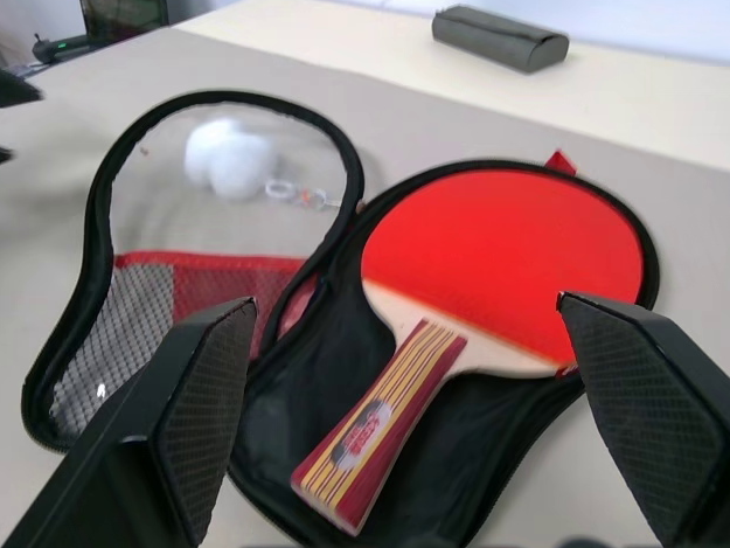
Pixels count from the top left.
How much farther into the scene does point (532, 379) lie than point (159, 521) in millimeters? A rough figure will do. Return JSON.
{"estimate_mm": 152}

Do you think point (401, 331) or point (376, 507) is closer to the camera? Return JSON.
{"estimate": "point (376, 507)"}

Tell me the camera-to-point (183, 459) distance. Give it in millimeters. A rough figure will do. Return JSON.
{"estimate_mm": 65}

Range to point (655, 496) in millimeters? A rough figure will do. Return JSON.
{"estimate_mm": 72}

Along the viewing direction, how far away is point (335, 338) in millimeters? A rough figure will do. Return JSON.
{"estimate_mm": 240}

